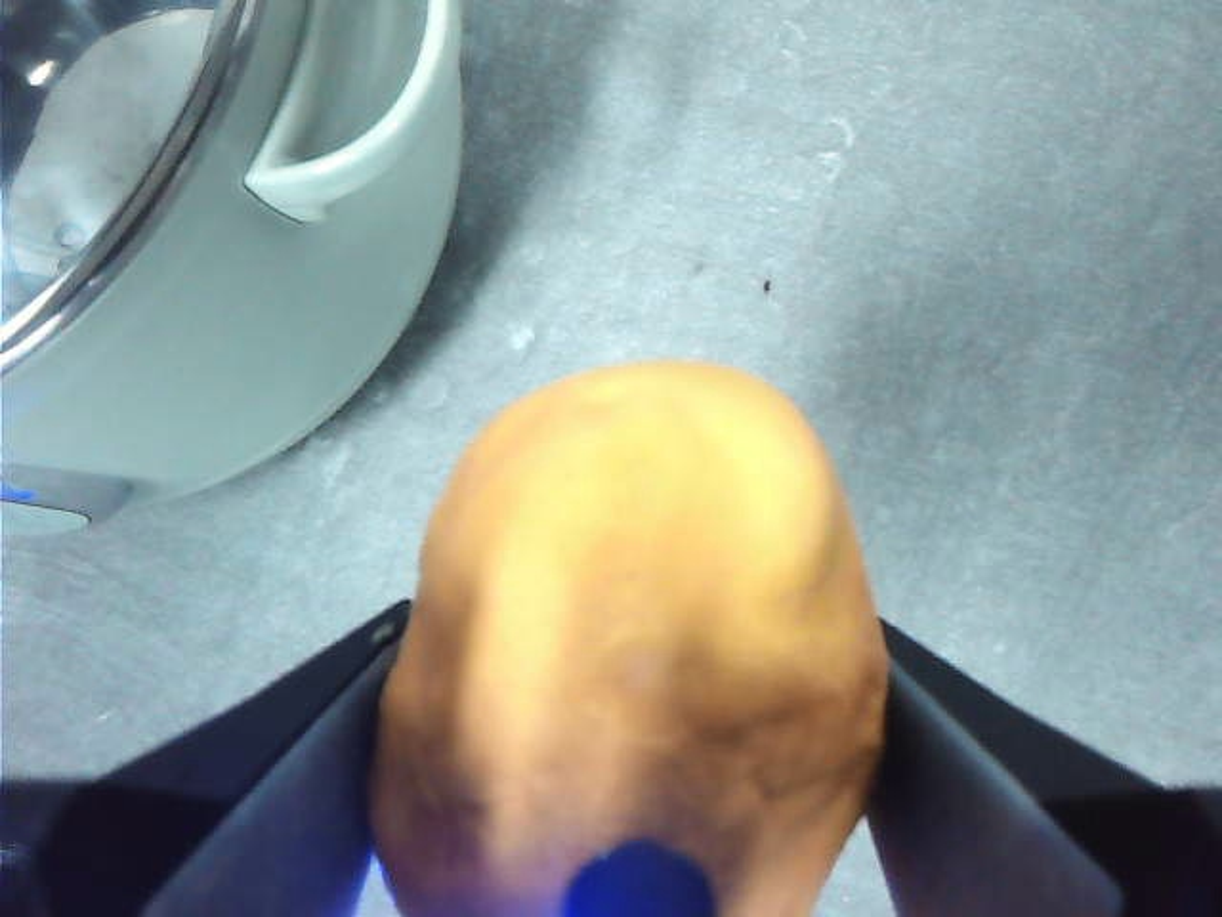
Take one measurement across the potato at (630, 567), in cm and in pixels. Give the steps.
True span ≈ 5.3 cm
Endpoints: (630, 363), (630, 839)
Span in pixels = 839 - 363 = 476 px
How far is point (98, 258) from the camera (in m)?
0.177
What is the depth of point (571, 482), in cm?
8.8
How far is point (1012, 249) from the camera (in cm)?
28.2
